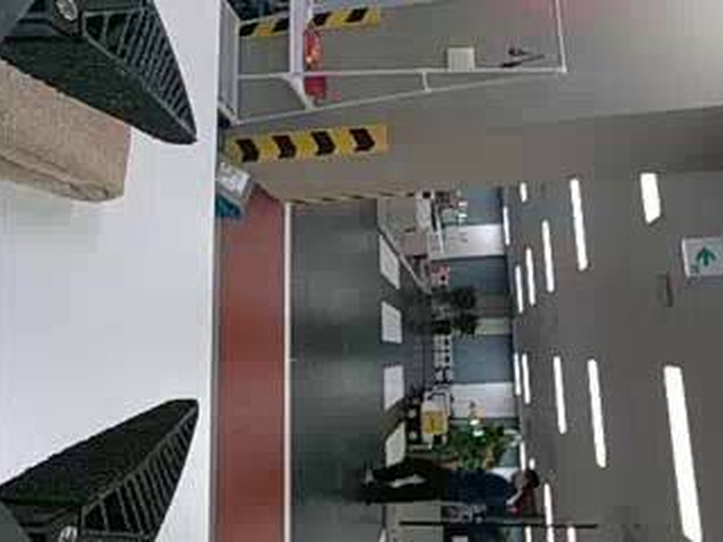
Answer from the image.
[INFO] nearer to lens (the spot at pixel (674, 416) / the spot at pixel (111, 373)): The spot at pixel (111, 373)
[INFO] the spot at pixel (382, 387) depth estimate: 6.7 m
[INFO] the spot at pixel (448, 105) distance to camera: 2.2 m
